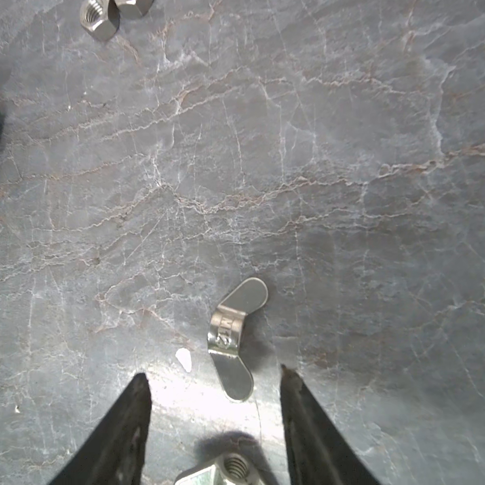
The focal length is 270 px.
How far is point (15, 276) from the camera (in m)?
0.203
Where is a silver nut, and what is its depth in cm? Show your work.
Position in the image: (100, 17)
Edges: (80, 20), (119, 20)
Apparent size = 119 - 80 = 39 px
Actual size ≈ 2.7 cm
Distance from the camera = focal length * actual size / apparent size = 270 * 2.7 / 39 = 18.7 cm
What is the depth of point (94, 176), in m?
0.187
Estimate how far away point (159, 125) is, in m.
0.174
